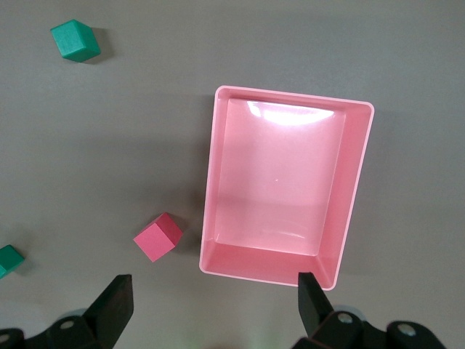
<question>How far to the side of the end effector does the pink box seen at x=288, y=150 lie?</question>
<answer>About 0.117 metres to the right.</answer>
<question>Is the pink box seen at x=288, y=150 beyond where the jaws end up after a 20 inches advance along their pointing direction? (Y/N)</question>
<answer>N.</answer>
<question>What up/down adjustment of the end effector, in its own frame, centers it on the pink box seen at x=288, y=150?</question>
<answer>You'd move 0.063 metres up.</answer>
